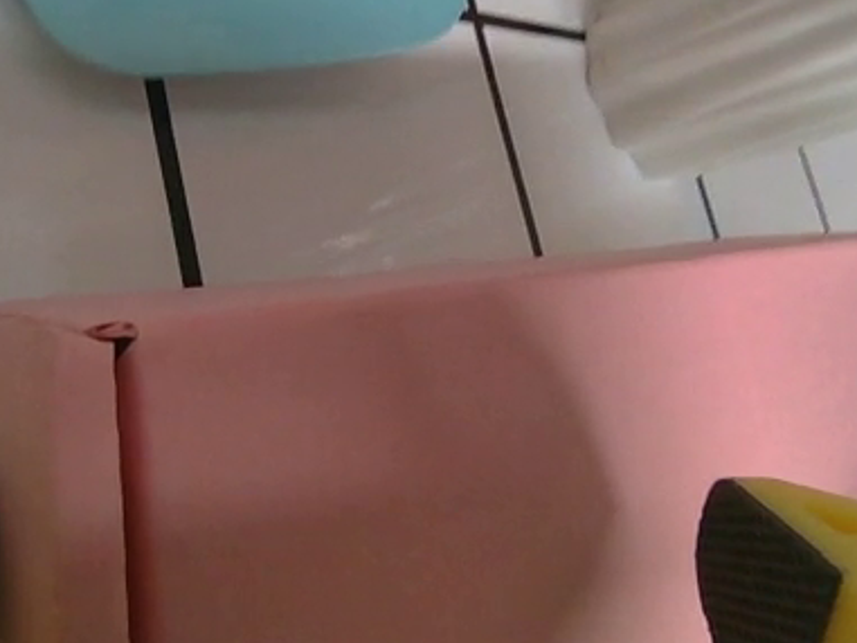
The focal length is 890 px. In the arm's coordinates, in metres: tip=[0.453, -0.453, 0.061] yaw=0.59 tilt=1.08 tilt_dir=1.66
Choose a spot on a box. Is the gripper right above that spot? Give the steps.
Box: pixel (513, 506)
Going straight down, the gripper lands at: (342, 517)
Gap right in the picture ≈ 0.017 m
Gap up in the picture ≈ 0.002 m
Picture right, in the arm's axes = (cos(yaw), sin(yaw)) = (cos(0.59), sin(0.59)) = (0.831, 0.556)
Picture up, in the arm's axes = (-sin(yaw), cos(yaw)) = (-0.556, 0.831)
Move = gap right * picture right + gap up * picture up = 0.017 * (0.831, 0.556) + 0.002 * (-0.556, 0.831) = (0.013, 0.011) m
New position = tip + move = (0.453, -0.453) + (0.013, 0.011) = (0.466, -0.442) m
Length of the move = sqrt(0.013^2 + 0.011^2) = 0.017 m
Lined up (within 0.02 m)? 0.017 < 0.02, so yes
